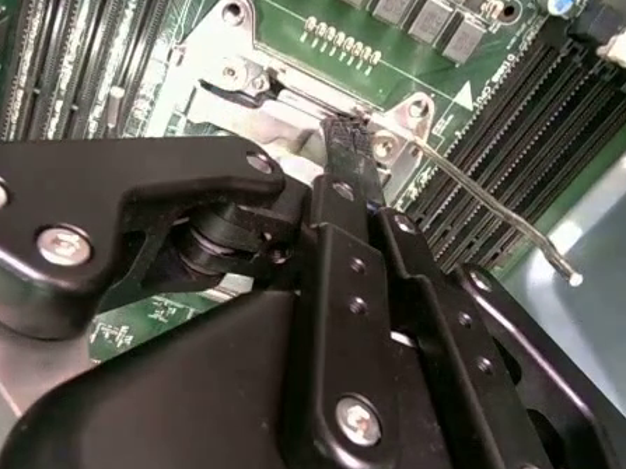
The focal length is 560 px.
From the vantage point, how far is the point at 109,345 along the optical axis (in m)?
0.209

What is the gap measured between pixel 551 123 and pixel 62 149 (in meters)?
0.131

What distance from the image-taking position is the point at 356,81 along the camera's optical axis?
15.2 centimetres

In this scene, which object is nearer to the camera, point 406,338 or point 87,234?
point 87,234

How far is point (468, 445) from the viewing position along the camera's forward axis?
77 millimetres

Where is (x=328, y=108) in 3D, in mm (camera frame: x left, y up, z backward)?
(-4, 34, -153)

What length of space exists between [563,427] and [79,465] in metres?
0.088

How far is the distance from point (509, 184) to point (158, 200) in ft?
0.380

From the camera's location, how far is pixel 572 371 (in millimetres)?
112

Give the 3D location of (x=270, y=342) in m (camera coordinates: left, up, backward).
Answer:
(0.006, -0.016, -0.081)

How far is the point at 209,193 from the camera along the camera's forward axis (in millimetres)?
102

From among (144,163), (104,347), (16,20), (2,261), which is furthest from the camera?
(104,347)

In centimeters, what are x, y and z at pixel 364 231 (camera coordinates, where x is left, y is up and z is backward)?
(-1.1, 0.1, -12.2)

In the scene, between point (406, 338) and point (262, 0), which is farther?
point (262, 0)

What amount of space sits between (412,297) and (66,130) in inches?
4.27

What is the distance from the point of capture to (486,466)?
0.073 meters

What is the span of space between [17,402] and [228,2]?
108 millimetres

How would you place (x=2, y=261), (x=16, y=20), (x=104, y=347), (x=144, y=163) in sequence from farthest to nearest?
(x=104, y=347), (x=16, y=20), (x=144, y=163), (x=2, y=261)

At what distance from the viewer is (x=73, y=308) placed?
2.72 inches

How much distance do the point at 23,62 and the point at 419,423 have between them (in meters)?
0.131

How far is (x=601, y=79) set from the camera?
149 millimetres

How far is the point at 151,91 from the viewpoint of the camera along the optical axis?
15.1 cm
